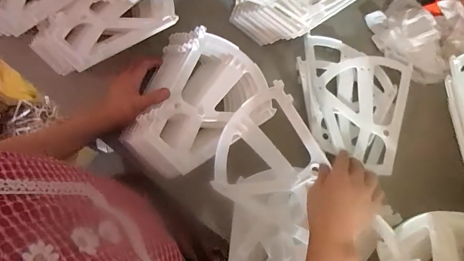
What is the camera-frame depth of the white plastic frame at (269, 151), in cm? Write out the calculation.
Edge pixels: (211, 183), (307, 127)
True size across the line of sight ≈ 19.1 cm
Size in pixels = √((307 - 211)² + (183 - 127)²) = 111 px
Focal length ≈ 290 px
Depth = focal length · true size / size in pixels = 290 · 19.1 / 111 = 49.9 cm
